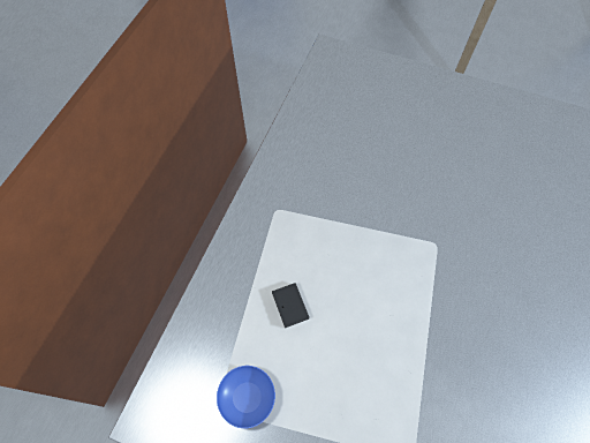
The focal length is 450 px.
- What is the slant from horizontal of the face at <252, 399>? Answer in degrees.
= 0
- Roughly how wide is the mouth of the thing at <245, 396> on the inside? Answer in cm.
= 10
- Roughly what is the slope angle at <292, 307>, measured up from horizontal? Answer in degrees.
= 0
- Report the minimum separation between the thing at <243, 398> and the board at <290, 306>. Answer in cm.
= 9
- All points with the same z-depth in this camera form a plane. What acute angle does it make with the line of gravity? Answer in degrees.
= 64
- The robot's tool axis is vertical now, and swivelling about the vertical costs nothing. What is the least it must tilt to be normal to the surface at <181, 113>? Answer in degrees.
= 90
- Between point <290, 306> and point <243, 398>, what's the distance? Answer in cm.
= 19
